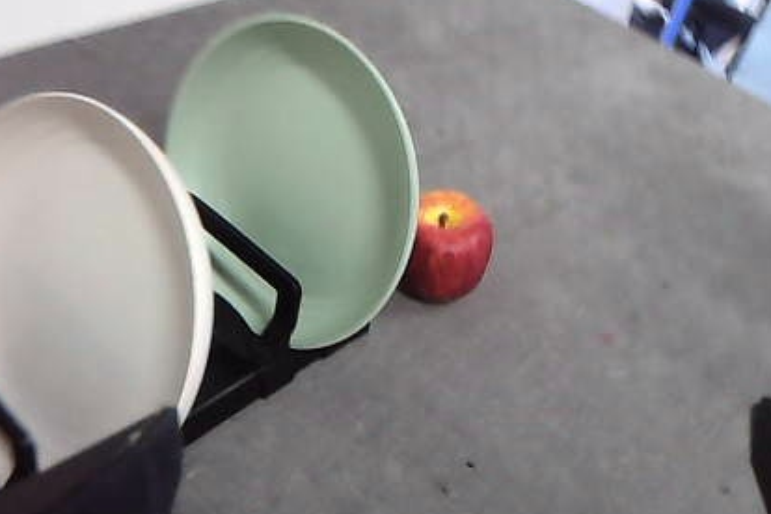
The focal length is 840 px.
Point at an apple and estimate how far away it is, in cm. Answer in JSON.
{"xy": [451, 248], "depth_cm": 57.6}
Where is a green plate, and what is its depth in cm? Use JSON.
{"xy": [287, 136], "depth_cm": 53.6}
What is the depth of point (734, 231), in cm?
75.6
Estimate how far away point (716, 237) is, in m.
0.745
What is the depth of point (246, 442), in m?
0.495
